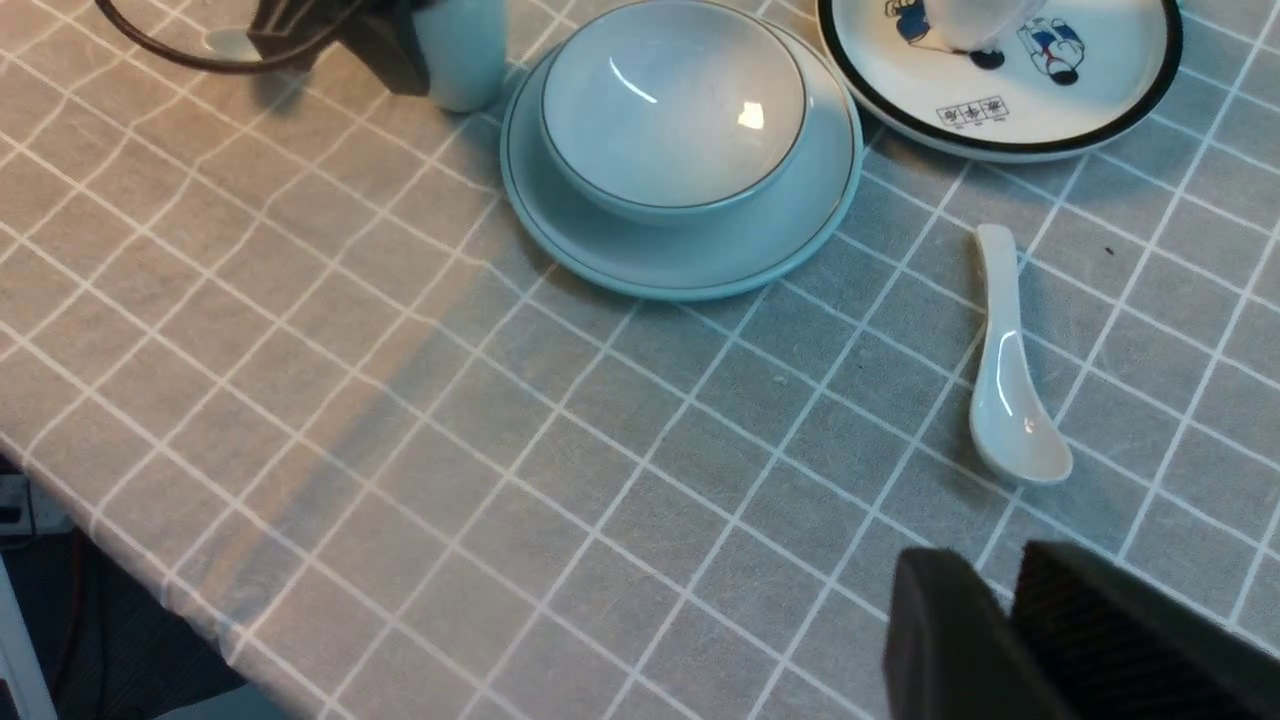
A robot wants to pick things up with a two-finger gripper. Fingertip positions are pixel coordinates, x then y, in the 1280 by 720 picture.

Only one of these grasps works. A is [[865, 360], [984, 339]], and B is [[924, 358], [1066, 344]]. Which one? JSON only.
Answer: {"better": "B", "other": "finger_hits_object"}

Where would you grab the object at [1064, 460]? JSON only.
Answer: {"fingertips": [[945, 355], [1041, 350]]}

